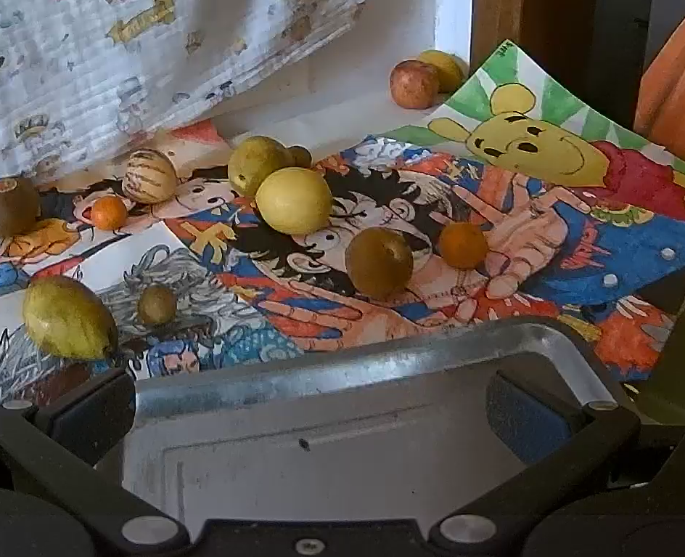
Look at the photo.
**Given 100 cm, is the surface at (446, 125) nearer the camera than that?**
yep

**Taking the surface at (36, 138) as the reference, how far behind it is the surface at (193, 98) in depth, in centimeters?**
9.4

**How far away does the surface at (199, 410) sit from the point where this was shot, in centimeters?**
30.8

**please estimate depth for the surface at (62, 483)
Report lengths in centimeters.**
6.3

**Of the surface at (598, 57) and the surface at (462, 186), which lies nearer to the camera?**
surface at (462, 186)

